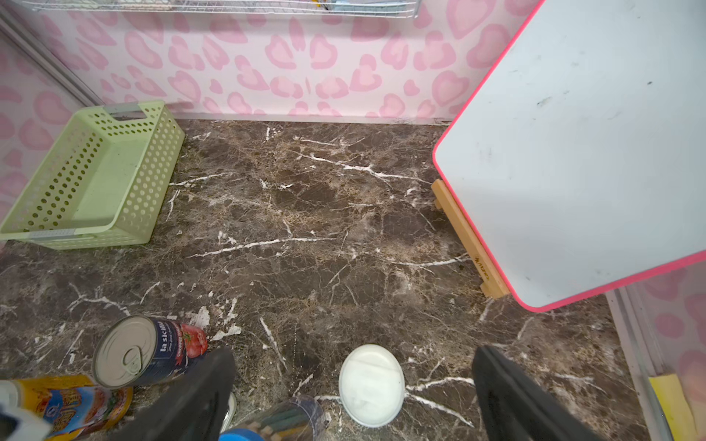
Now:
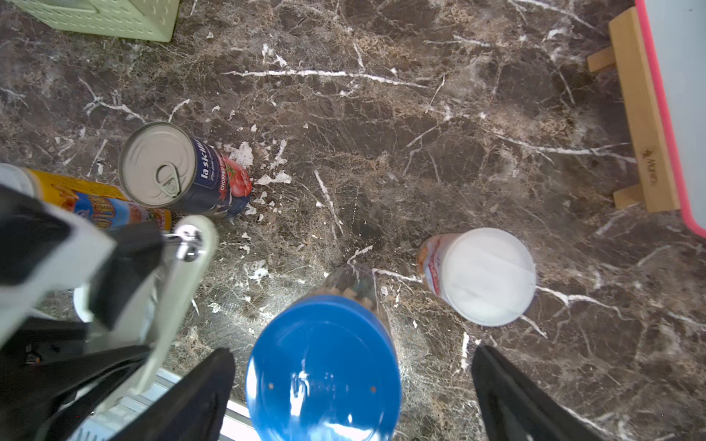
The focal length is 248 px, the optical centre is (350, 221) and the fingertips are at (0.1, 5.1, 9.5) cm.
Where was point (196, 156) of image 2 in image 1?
[157, 335]
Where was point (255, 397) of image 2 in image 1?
out of view
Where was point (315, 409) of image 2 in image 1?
out of view
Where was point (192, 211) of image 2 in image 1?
[152, 380]
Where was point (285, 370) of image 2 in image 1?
out of view
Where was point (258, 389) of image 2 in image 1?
out of view
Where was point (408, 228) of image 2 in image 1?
[340, 350]
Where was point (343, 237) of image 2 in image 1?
[288, 372]
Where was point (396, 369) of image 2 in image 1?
out of view
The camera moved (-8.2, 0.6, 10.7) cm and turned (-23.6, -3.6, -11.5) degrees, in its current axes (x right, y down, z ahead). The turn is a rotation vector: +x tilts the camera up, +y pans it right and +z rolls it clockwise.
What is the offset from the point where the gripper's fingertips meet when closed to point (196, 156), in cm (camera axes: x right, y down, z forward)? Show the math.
Same point in image 1: (157, 335)
Lens distortion: small, but non-square pixels can throw off triangulation
Estimated depth ≈ 22.5 cm
Right of the camera ≈ -14.0 cm
Down from the camera ≈ -5.5 cm
Offset = (right, down, depth) − fingertips = (-14.0, -5.5, 22.5) − (0.1, 5.1, 9.5) = (-14.1, -10.6, 13.0) cm
Between the fingers? no
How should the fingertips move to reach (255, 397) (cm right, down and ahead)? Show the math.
Same point in image 1: out of view, so can't triangulate
Estimated depth ≈ 10.9 cm
Right of the camera ≈ -4.2 cm
Down from the camera ≈ 7.2 cm
Offset = (right, down, depth) − fingertips = (-4.2, 7.2, 10.9) − (0.1, 5.1, 9.5) = (-4.3, 2.1, 1.4) cm
Between the fingers? no
